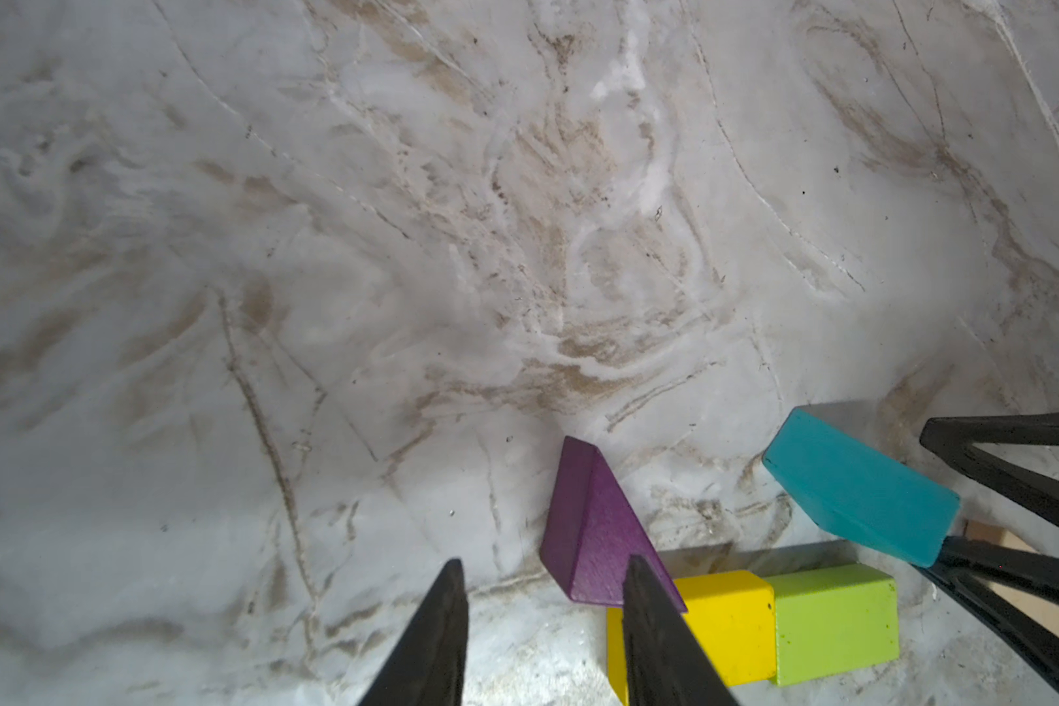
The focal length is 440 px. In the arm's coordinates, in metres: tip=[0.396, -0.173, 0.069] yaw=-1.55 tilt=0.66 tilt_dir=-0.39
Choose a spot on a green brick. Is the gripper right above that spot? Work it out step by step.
Green brick: pixel (836, 618)
Going straight down, the gripper lands at: (496, 509)
Gap right in the picture ≈ 0.127 m
Gap up in the picture ≈ -0.044 m
Picture right, in the arm's axes = (cos(yaw), sin(yaw)) = (cos(-1.55), sin(-1.55)) = (0.021, -1.000)
Picture up, in the arm's axes = (-sin(yaw), cos(yaw)) = (1.000, 0.021)
Move = gap right * picture right + gap up * picture up = 0.127 * (0.021, -1.000) + (-0.044) * (1.000, 0.021) = (-0.041, -0.128) m
New position = tip + move = (0.396, -0.173) + (-0.041, -0.128) = (0.355, -0.301) m
Length of the move = sqrt((-0.041)^2 + (-0.128)^2) = 0.134 m
Lined up (within 0.02 m)? 0.134 >= 0.02, so no
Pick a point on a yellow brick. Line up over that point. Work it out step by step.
Yellow brick: pixel (728, 599)
Going straight down, the gripper lands at: (496, 509)
Gap right in the picture ≈ 0.079 m
Gap up in the picture ≈ -0.031 m
Picture right, in the arm's axes = (cos(yaw), sin(yaw)) = (cos(-1.55), sin(-1.55)) = (0.021, -1.000)
Picture up, in the arm's axes = (-sin(yaw), cos(yaw)) = (1.000, 0.021)
Move = gap right * picture right + gap up * picture up = 0.079 * (0.021, -1.000) + (-0.031) * (1.000, 0.021) = (-0.029, -0.080) m
New position = tip + move = (0.396, -0.173) + (-0.029, -0.080) = (0.367, -0.253) m
Length of the move = sqrt((-0.029)^2 + (-0.080)^2) = 0.085 m
Lined up before the move (within 0.02 m)? 0.085 >= 0.02, so no
